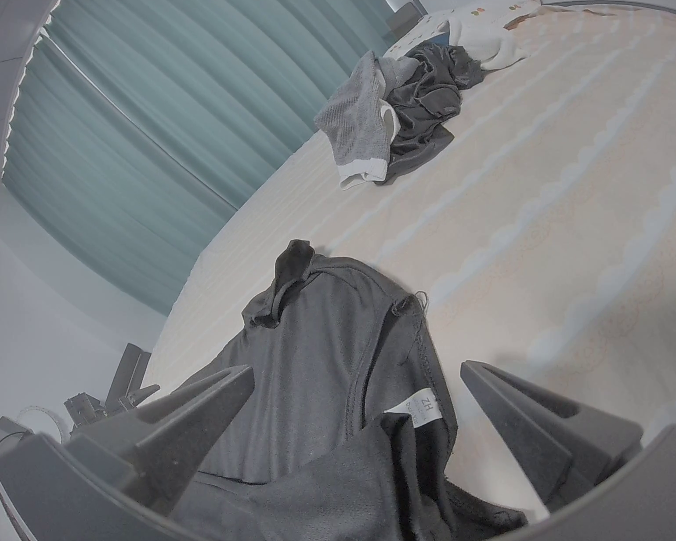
which of pixel <159, 310> and pixel <401, 266> does the camera see from farther away
Answer in a sentence.
Answer:
Of pixel <159, 310> and pixel <401, 266>, the more remote from the camera is pixel <159, 310>.
How far off is pixel <409, 306> from whoever took this picture? Answer in a sentence.
Answer:
Relative to the camera, pixel <409, 306> sits at a depth of 16.6 centimetres.
When you look at this picture and think about how far things are from the camera, which would you say is nearer, pixel <533, 376> or pixel <197, 85>? Answer in a sentence.
Answer:
Out of pixel <533, 376> and pixel <197, 85>, closest to the camera is pixel <533, 376>.
So how far away from us is pixel <149, 297> in this picture? Answer in a sentence.
Answer:
The z-distance from the camera to pixel <149, 297> is 202.6 centimetres.
Say the depth of pixel <546, 357>. Answer in a sentence.
Answer:
Pixel <546, 357> appears at a camera distance of 9.1 centimetres.
Pixel <149, 297> and pixel <546, 357>: distance? Answer in a sentence.
Answer:
A string stretched from pixel <149, 297> to pixel <546, 357> would measure 288.5 centimetres.
